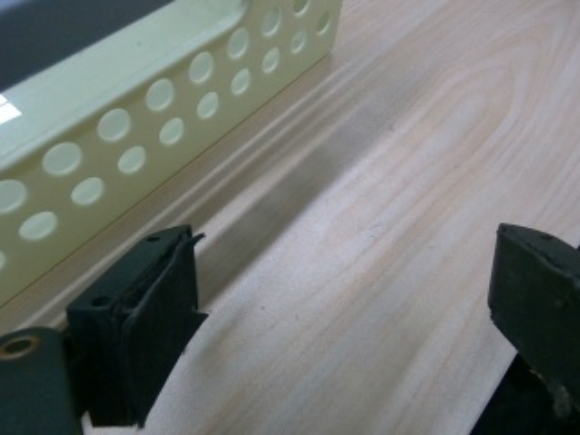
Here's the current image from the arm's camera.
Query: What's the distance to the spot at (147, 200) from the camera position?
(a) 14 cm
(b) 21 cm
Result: a
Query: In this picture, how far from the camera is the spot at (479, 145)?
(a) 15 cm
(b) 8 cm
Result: a
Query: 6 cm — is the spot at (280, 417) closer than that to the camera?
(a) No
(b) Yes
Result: a
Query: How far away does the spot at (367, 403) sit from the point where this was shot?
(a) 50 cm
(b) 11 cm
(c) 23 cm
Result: b
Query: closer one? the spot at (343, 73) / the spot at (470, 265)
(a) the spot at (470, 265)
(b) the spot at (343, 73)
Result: a
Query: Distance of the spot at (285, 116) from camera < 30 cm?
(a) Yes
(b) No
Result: a
